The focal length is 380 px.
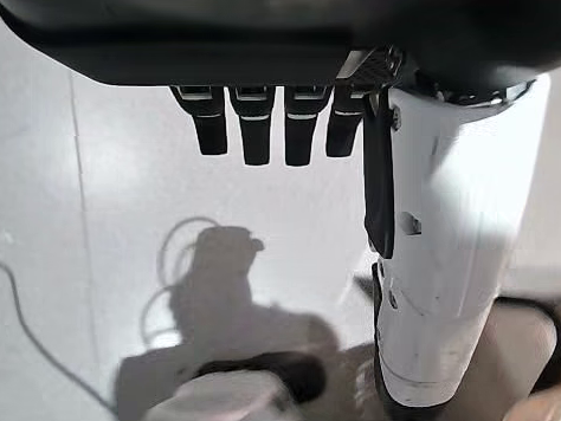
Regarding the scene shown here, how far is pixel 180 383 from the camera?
0.548 metres

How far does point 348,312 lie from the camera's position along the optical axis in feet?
2.010

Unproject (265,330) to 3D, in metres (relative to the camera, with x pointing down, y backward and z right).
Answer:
(0.180, -0.586, -0.023)

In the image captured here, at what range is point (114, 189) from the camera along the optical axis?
598 millimetres

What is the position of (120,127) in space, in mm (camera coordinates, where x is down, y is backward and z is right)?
(-138, -623, -266)

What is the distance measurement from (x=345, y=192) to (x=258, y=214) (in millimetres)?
156

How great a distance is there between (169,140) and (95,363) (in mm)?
349

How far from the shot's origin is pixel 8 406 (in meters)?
0.509

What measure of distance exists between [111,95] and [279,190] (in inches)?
12.88

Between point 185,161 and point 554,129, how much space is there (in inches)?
27.02

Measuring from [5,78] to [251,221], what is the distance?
464 millimetres

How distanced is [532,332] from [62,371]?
2.386ft

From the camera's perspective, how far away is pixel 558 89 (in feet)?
2.410

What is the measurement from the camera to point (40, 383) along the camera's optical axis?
522 mm

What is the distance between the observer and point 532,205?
66.9 centimetres

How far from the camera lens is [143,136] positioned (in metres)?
0.626

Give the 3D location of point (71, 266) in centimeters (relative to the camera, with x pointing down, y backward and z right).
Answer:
(8.1, -56.2, -30.5)

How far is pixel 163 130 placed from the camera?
24.97 inches
